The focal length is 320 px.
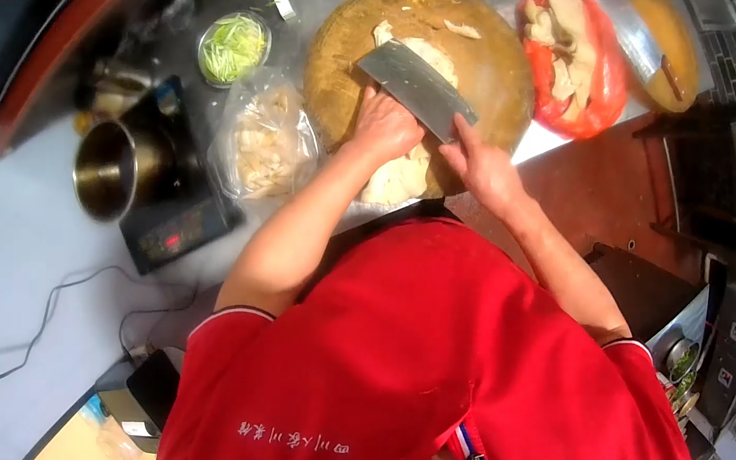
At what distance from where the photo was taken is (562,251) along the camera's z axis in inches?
14.53

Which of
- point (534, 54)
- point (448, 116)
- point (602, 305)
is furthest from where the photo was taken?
point (534, 54)

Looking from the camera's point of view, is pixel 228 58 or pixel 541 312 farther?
pixel 228 58

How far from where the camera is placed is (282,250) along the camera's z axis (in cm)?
36.7

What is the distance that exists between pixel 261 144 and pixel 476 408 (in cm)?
54.7

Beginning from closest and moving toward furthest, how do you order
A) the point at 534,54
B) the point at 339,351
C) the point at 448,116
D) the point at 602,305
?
the point at 339,351
the point at 602,305
the point at 448,116
the point at 534,54

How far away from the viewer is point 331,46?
0.471 m

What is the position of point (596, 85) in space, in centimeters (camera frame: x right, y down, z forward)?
(46.9, -29.9, 49.0)

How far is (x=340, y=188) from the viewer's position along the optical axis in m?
0.414

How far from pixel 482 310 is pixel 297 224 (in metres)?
0.233

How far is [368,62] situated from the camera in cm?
43.9

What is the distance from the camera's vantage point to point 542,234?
37.7 centimetres

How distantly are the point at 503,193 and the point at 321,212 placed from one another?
0.243 m

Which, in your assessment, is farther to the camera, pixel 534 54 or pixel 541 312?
pixel 534 54

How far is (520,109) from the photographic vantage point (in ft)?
1.564

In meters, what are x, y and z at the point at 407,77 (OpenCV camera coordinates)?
(0.060, -0.232, 0.449)

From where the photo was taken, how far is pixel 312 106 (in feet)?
1.611

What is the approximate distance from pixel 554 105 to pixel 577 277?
14.84 inches

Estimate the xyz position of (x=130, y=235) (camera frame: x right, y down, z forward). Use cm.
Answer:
(-55.0, 1.2, 59.9)

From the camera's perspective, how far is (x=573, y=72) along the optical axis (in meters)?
0.506

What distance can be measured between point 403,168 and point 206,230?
1.327 ft

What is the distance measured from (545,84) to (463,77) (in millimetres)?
200

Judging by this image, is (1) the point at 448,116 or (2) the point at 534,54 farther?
(2) the point at 534,54
